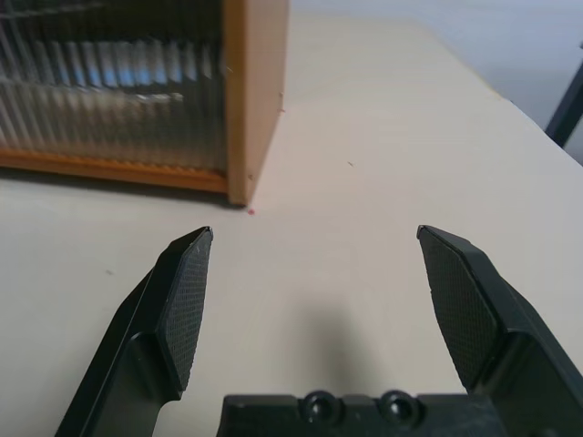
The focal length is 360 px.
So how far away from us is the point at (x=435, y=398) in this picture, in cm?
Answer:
about 6.2 centimeters
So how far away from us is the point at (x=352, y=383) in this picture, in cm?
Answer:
about 12.9 centimeters
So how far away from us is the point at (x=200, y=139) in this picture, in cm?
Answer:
about 18.8 centimeters
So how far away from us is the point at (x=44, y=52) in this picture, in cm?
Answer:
about 17.0 centimeters
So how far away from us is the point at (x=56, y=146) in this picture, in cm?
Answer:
about 20.0 centimeters
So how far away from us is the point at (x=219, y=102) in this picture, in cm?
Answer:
about 17.5 centimeters
